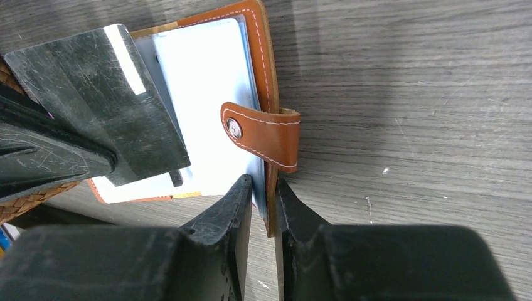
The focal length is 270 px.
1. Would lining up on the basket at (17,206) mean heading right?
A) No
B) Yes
A
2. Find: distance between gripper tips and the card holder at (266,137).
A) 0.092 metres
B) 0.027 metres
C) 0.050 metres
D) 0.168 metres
C
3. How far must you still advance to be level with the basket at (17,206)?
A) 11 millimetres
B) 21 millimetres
B
